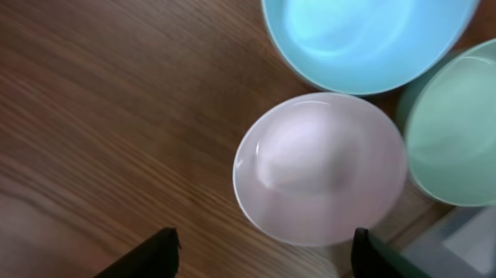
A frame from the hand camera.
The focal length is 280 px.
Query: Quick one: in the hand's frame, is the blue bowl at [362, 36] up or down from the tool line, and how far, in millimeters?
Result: Up 52 mm.
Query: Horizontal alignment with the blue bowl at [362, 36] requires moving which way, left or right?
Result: Right.
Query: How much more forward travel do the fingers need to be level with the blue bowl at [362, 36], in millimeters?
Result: 145 mm.
